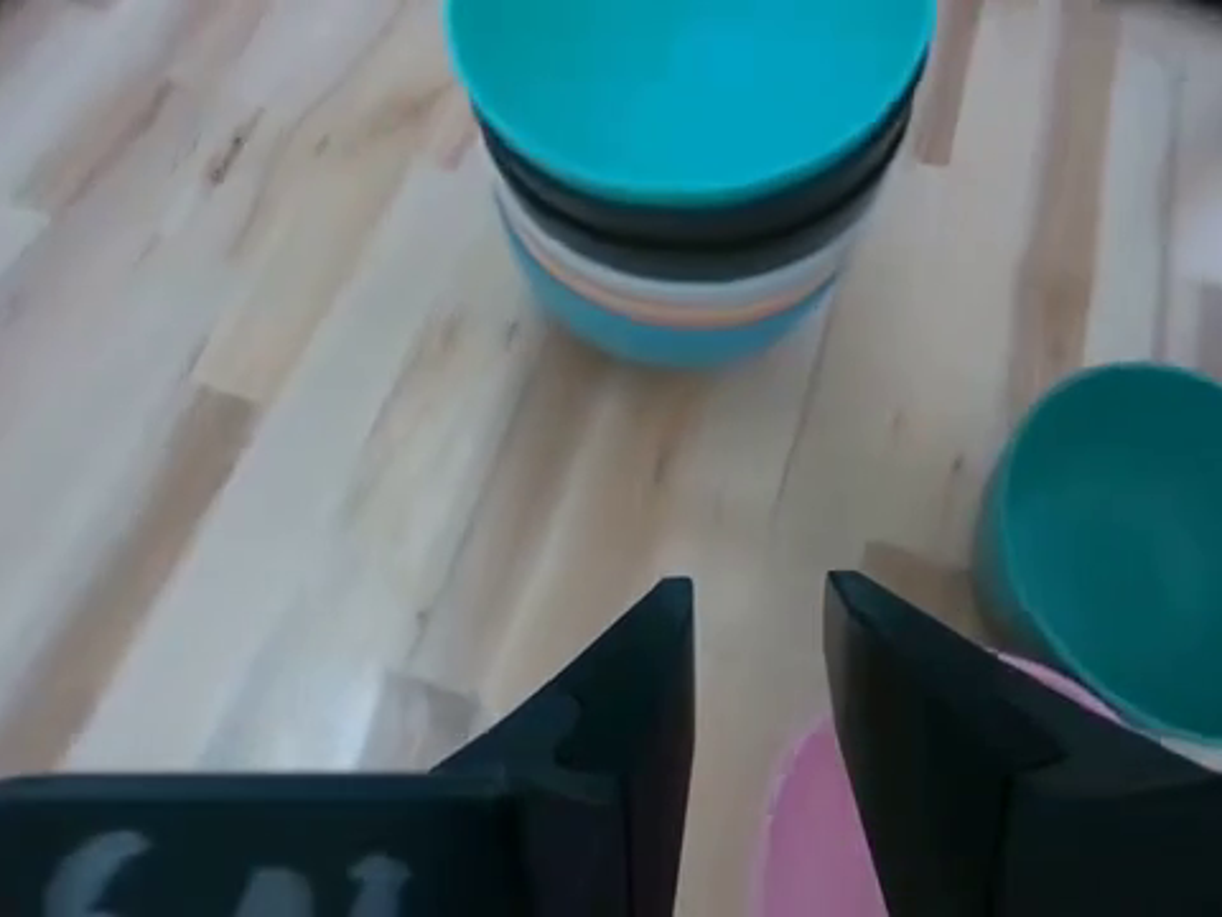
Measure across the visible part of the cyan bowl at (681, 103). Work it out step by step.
True size ≈ 12.1 cm
Opposite edges: (474, 103), (897, 103)
Apparent size = 897 - 474 = 423 px
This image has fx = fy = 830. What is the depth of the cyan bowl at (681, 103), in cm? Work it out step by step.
Distance from the camera = focal length * true size / apparent size = 830 * 12.1 / 423 = 23.7 cm
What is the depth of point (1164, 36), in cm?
53.1
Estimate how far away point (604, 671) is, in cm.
7.6
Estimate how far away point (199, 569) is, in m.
0.321
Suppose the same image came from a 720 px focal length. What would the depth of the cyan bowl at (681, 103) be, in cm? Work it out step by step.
Distance from the camera = focal length * true size / apparent size = 720 * 12.1 / 423 = 20.6 cm
